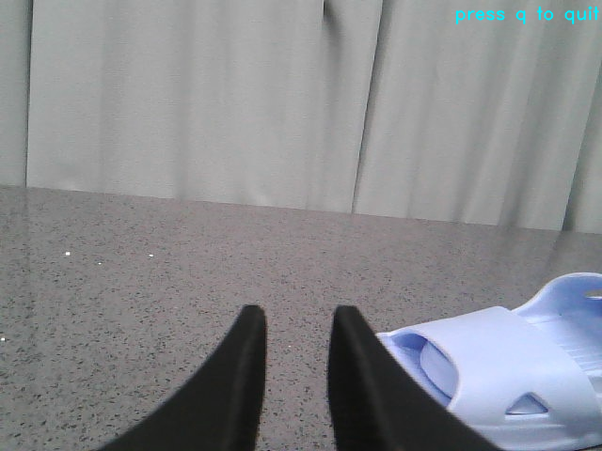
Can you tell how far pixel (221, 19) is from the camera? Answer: 59.9 cm.
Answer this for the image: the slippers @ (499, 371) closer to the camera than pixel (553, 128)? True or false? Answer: True.
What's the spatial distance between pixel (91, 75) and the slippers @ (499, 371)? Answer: 52.1 cm.
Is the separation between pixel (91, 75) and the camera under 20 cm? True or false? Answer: False.
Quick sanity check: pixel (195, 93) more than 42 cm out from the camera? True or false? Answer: True.
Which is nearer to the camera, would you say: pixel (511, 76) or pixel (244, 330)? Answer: Pixel (244, 330).
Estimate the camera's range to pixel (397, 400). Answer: 7.5 cm.
